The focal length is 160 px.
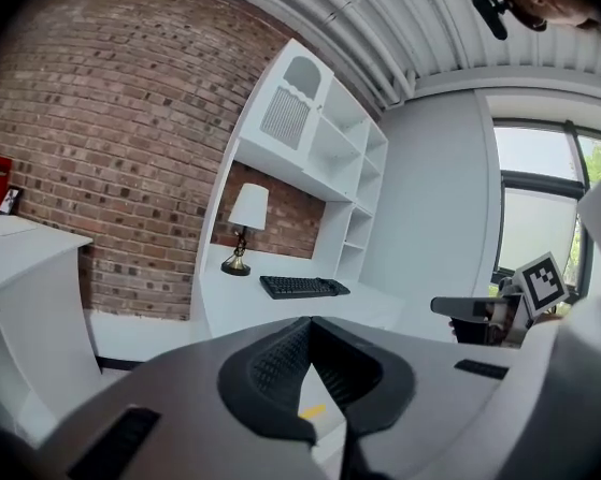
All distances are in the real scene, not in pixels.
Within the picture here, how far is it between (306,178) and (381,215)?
0.907m

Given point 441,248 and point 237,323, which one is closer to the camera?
point 237,323

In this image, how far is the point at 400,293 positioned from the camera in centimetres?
108.8

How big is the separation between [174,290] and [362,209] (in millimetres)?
1200

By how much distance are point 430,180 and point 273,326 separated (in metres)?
1.512

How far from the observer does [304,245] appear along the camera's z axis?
3.827 ft

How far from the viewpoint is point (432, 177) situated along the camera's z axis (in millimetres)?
1023

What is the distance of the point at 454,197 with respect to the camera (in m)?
0.888

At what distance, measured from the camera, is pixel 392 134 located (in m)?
1.349

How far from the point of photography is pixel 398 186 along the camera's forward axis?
1.257m

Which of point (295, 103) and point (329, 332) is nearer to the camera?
point (329, 332)

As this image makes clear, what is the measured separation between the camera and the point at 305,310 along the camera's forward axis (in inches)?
19.47

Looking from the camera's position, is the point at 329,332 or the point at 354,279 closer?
the point at 329,332

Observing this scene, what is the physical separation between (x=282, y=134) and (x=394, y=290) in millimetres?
1279

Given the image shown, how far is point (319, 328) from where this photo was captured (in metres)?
0.095

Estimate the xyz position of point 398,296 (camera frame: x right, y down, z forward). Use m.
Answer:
(0.753, 0.445, 1.097)

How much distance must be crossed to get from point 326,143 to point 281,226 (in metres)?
0.590

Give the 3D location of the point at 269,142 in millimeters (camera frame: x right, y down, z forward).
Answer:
(-121, -371, 557)

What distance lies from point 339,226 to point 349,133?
0.681 metres

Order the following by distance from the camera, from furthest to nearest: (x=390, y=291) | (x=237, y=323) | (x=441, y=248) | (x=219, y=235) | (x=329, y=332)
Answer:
(x=390, y=291) > (x=441, y=248) > (x=219, y=235) > (x=237, y=323) > (x=329, y=332)

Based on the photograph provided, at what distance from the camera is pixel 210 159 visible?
0.710m

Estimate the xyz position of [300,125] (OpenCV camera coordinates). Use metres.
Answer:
(-0.004, -0.502, 0.620)

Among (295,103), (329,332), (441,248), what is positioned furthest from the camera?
(441,248)
